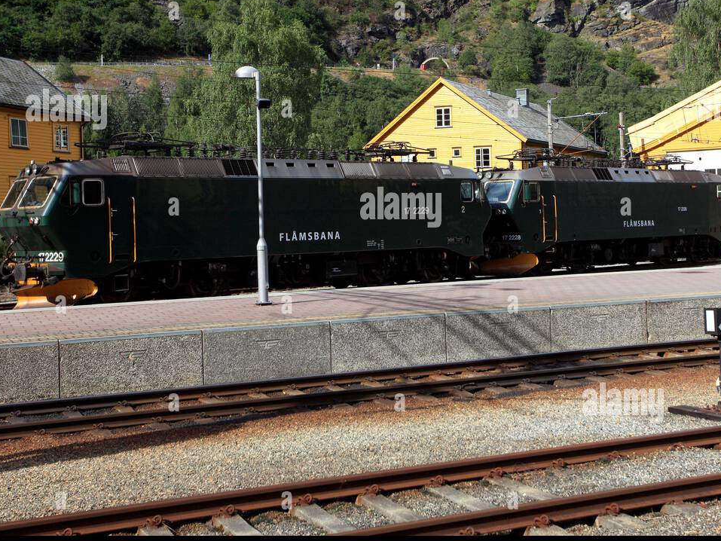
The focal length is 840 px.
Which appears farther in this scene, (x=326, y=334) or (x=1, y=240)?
(x=1, y=240)

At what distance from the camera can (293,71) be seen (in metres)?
51.4

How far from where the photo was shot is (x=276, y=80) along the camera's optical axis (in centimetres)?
5001

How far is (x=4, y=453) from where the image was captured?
9036mm

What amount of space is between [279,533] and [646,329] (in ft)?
36.7

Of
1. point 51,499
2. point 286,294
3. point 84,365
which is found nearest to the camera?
point 51,499

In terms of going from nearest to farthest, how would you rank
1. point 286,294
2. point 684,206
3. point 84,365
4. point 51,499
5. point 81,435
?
point 51,499 → point 81,435 → point 84,365 → point 286,294 → point 684,206

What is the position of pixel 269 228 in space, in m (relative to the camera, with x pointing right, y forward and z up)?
(-2.22, 20.72, 1.03)

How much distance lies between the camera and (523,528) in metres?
5.96

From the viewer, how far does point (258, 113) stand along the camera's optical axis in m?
18.6

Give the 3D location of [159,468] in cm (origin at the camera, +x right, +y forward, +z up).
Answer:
(-192, 823, -189)

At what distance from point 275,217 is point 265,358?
8.54 meters

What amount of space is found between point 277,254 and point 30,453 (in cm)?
1230

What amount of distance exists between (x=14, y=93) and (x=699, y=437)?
39.3 metres

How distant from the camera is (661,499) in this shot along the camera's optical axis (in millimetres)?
6431

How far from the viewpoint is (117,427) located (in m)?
9.94

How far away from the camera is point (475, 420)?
9932 millimetres

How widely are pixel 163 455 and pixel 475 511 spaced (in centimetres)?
385

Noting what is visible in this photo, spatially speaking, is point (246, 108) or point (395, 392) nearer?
point (395, 392)

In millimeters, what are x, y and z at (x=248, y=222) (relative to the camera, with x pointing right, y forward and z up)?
(-2719, 20611, 1165)

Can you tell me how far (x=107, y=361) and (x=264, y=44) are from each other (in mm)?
41238

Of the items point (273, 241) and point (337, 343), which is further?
point (273, 241)
